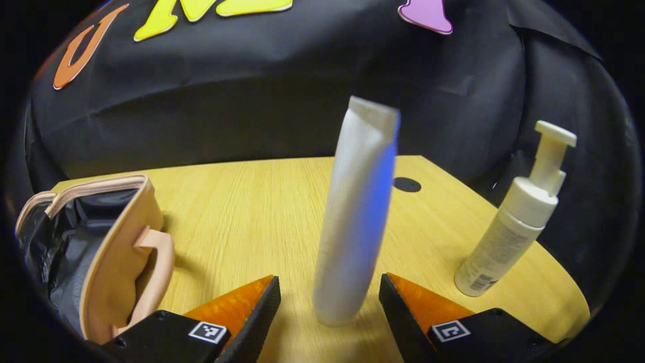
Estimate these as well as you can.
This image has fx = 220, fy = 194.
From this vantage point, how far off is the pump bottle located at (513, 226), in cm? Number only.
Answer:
10
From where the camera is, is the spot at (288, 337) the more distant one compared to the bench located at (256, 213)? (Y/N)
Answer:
N
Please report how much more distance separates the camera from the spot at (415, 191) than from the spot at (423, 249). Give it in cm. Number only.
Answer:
11
